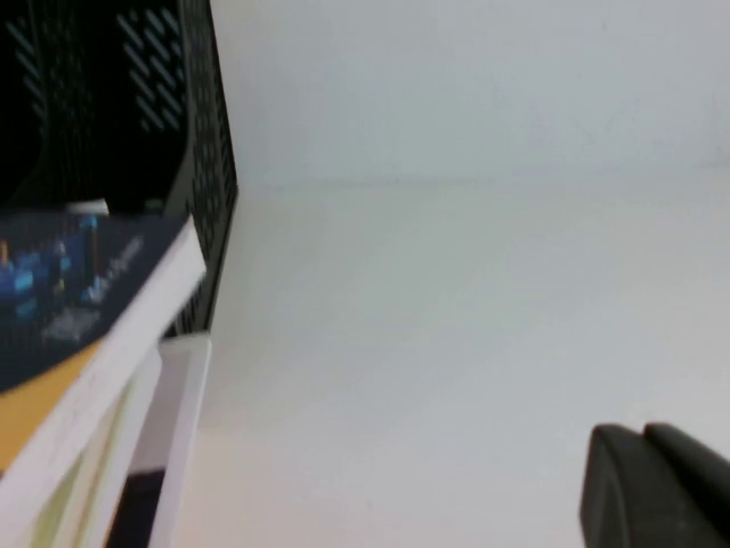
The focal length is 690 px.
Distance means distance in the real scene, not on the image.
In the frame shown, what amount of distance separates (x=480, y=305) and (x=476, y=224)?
10.4 centimetres

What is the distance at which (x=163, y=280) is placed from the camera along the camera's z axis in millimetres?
249

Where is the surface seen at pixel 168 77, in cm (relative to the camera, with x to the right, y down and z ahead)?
(-14.7, -16.0, 52.7)

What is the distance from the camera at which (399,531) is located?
32.1 centimetres

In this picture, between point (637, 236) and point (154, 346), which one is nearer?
point (154, 346)

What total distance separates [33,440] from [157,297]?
0.072 metres

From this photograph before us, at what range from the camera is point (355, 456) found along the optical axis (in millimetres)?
357

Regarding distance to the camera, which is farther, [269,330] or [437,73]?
[437,73]

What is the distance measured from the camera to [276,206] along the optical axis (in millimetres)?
570

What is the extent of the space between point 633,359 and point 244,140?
0.347m

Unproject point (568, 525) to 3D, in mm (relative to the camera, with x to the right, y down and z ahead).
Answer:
(95, 110, 323)

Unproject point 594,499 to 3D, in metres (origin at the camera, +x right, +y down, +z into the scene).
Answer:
(0.038, 0.034, 0.113)

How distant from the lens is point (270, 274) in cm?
49.1

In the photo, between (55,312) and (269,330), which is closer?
(55,312)

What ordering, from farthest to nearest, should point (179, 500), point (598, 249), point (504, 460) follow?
point (598, 249), point (504, 460), point (179, 500)

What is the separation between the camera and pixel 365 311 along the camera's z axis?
1.489ft

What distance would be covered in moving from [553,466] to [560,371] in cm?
7.1

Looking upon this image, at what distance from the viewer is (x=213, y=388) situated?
39.9cm

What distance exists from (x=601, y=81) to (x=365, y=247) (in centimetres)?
23.7

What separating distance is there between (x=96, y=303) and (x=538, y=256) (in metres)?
0.350

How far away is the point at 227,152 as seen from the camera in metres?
0.555

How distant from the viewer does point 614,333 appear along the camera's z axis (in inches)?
17.04

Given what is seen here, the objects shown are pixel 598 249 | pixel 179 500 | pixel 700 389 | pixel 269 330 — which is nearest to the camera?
pixel 179 500
